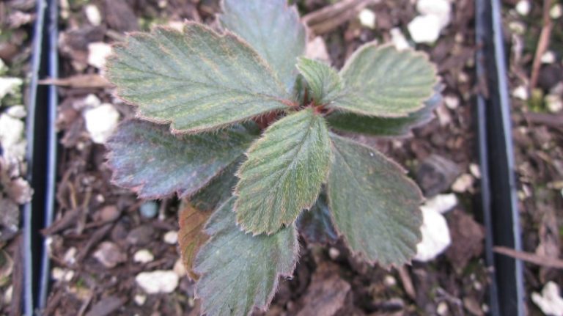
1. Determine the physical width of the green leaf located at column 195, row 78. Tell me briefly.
0.019 metres
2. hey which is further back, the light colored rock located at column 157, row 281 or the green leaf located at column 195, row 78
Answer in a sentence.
The light colored rock is deeper.
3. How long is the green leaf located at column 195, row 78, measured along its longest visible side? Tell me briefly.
Probably 0.032 metres.
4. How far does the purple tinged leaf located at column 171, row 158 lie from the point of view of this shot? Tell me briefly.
Close to 0.121 metres.
